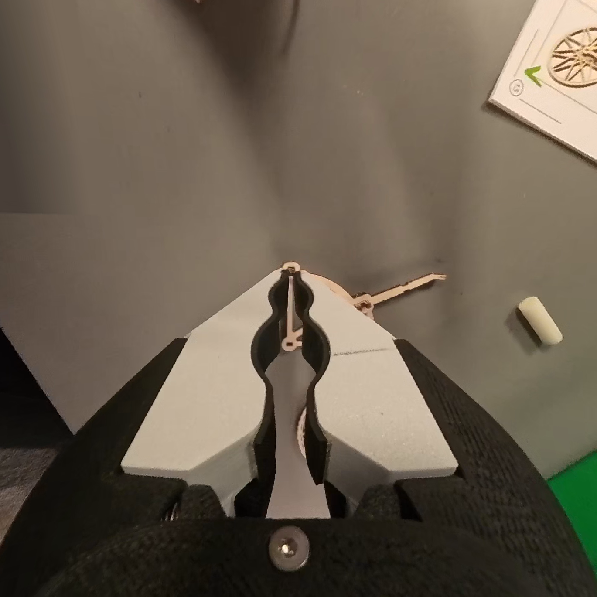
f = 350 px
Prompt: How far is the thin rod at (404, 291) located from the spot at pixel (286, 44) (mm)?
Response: 116mm

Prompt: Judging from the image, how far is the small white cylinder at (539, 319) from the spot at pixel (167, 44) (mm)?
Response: 207mm

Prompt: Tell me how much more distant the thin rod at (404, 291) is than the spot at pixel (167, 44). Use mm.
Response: 38mm

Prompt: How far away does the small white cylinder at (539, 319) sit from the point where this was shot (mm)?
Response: 179mm

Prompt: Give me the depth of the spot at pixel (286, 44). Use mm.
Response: 139mm

